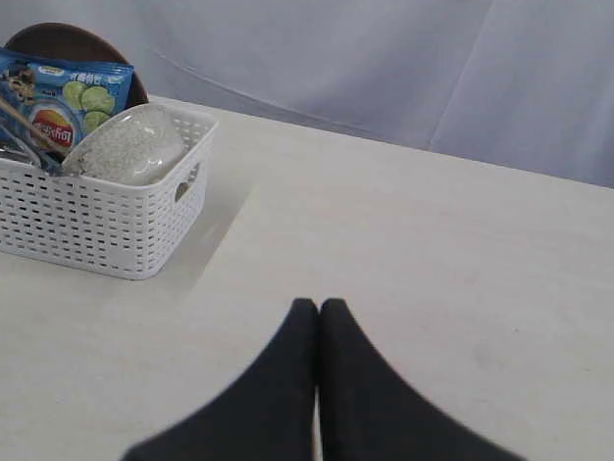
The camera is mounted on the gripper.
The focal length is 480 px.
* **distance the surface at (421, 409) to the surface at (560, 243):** 0.512m.
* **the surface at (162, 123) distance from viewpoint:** 0.380m.
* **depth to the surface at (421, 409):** 0.072m.
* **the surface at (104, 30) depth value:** 1.024m.
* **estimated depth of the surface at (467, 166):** 0.643m.
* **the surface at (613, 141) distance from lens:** 0.896m.
